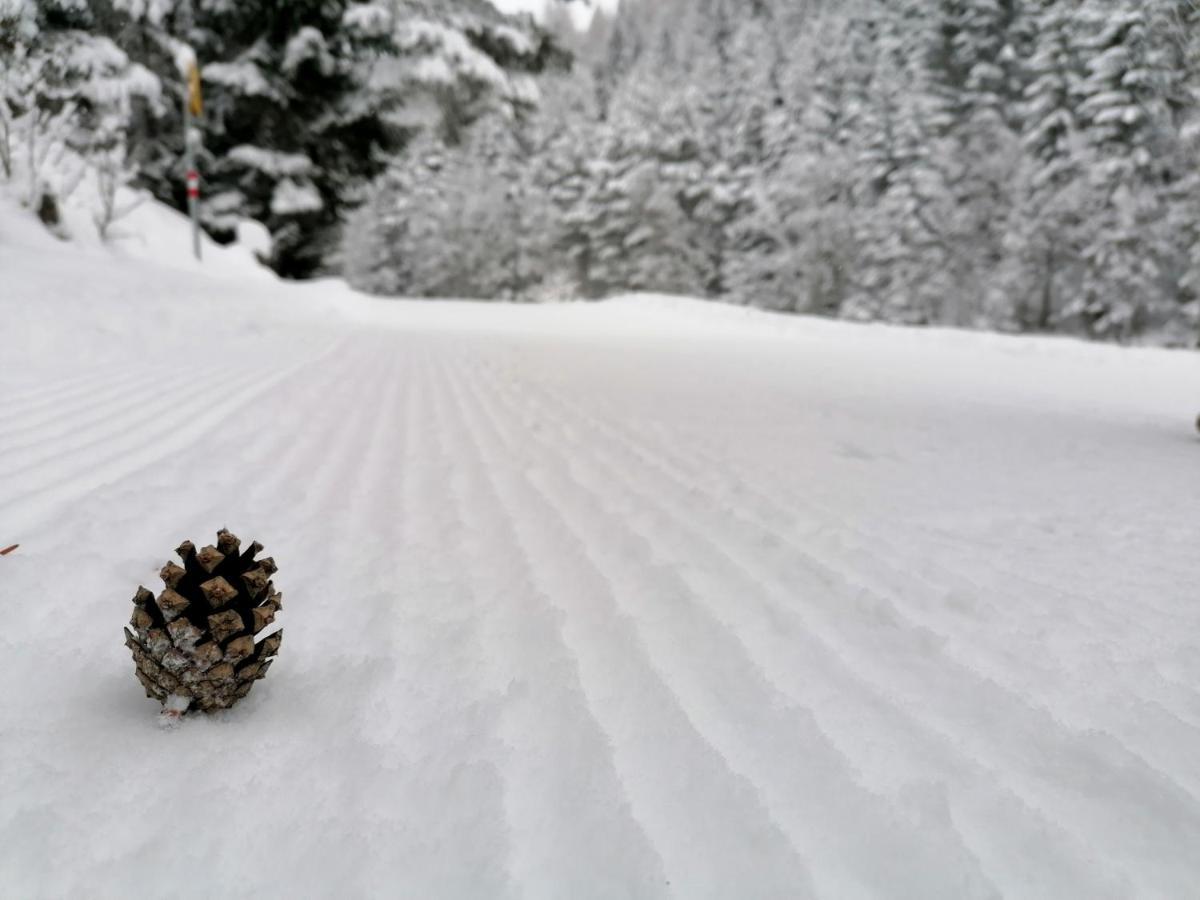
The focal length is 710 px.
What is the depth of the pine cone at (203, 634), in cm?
107.5
